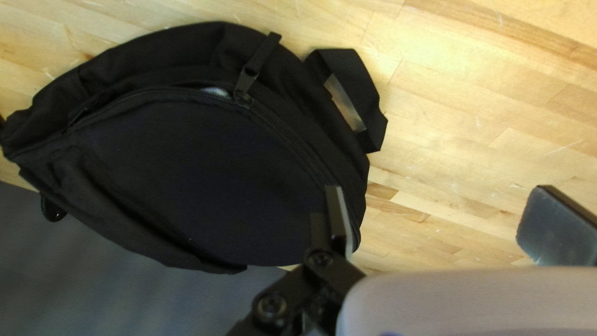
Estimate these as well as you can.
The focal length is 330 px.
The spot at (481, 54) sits 25 cm from the camera.
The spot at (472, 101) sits 29 cm from the camera.
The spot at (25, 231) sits 79 cm from the camera.
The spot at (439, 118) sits 31 cm from the camera.
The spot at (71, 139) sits 30 cm from the camera.
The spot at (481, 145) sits 32 cm from the camera.
